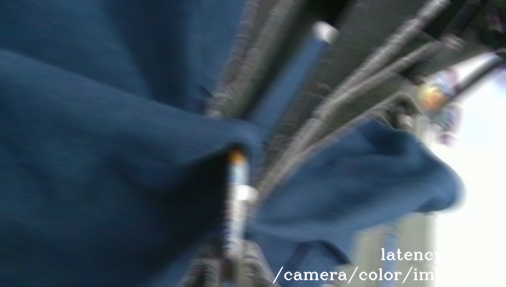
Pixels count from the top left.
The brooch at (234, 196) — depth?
approximately 13.1 centimeters
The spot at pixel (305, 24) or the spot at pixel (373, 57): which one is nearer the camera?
the spot at pixel (373, 57)
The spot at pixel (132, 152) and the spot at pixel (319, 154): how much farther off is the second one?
approximately 12.5 centimeters
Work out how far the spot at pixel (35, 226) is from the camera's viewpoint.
approximately 13.6 centimeters
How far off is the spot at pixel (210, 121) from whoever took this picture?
approximately 13.5 centimeters
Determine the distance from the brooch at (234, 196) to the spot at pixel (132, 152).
approximately 3.0 centimeters
